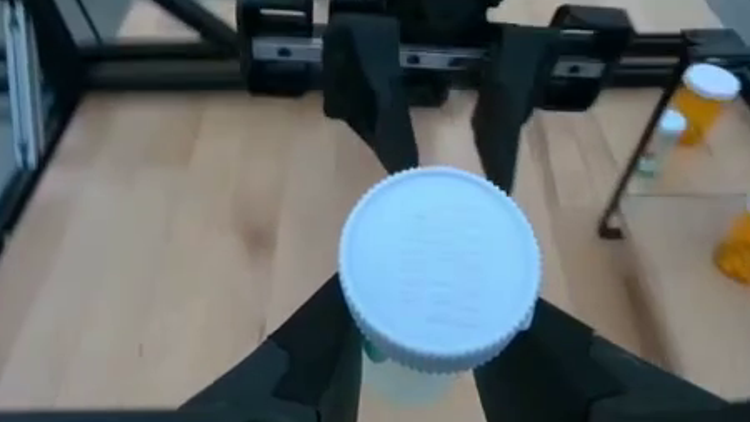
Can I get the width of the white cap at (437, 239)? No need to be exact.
Approx. 3 cm

